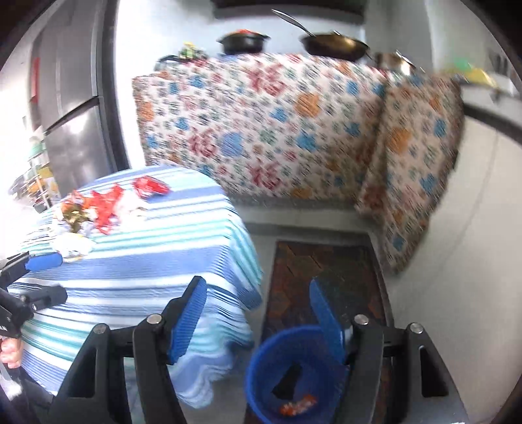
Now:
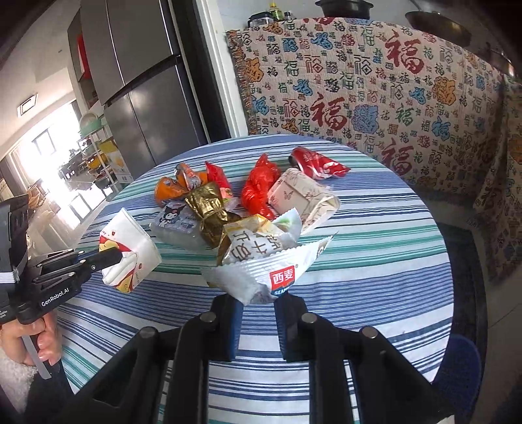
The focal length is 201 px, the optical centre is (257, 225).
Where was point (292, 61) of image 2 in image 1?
[174, 102]
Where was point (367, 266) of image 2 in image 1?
[148, 246]
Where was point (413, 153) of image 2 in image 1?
[281, 168]
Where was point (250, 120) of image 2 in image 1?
[145, 154]
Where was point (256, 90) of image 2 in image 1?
[149, 128]
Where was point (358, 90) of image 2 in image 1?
[223, 120]
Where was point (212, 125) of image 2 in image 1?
[119, 158]
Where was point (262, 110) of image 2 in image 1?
[153, 145]
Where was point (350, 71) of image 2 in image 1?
[217, 105]
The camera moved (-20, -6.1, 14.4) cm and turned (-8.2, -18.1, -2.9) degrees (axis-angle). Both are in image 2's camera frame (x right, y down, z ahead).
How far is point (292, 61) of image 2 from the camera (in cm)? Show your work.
In image 1: (174, 102)
Lens distortion: too large to triangulate
Estimated depth ≈ 44.8 cm
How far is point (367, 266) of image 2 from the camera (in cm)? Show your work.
In image 1: (148, 246)
Lens distortion: too large to triangulate
Estimated depth ≈ 19.2 cm
